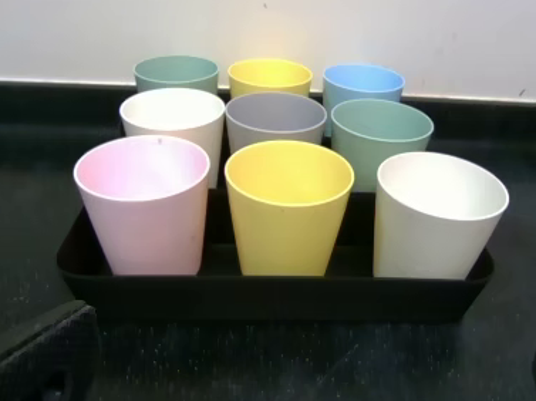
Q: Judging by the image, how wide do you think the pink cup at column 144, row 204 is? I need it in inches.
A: 2.6
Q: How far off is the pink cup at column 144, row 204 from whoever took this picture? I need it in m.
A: 0.236
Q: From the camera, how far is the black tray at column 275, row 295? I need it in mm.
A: 270
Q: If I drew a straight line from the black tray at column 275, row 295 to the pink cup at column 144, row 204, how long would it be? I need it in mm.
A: 91
